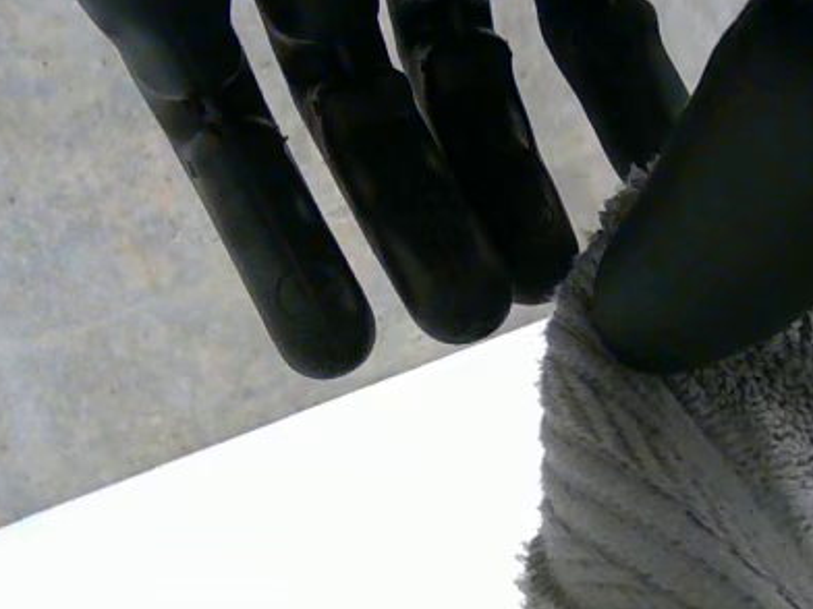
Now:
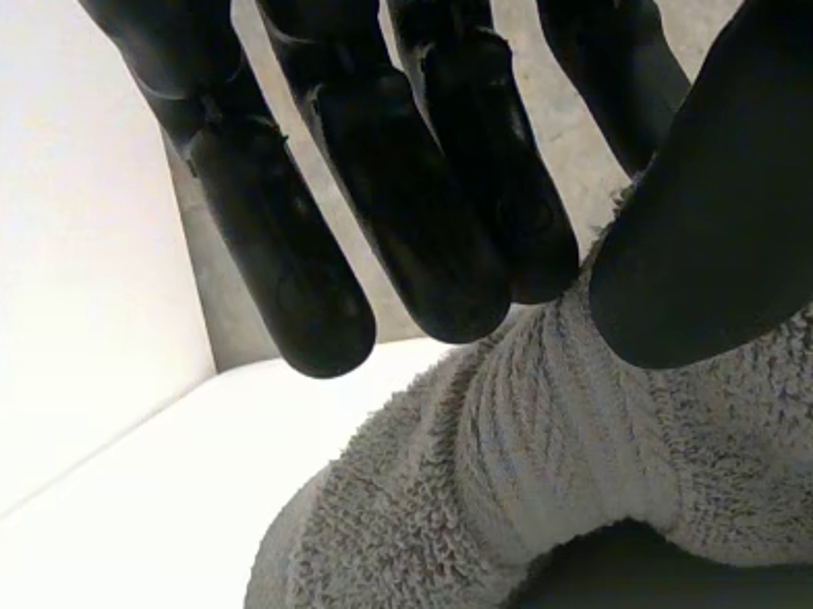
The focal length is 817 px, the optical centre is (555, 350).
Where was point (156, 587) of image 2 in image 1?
out of view
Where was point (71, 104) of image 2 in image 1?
out of view
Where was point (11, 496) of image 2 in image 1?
out of view
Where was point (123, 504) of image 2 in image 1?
out of view
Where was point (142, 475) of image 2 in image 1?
out of view
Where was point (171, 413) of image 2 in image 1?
out of view
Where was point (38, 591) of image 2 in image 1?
out of view
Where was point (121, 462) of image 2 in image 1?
out of view
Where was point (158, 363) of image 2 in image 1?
out of view
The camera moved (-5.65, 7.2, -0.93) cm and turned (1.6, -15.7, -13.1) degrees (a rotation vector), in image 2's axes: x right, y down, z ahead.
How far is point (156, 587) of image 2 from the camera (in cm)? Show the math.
Same point in image 1: out of view, so can't triangulate
Depth by eye ≈ 30.1 cm
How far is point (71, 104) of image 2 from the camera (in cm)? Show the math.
Same point in image 1: out of view, so can't triangulate
Depth by eye ≈ 53.3 cm
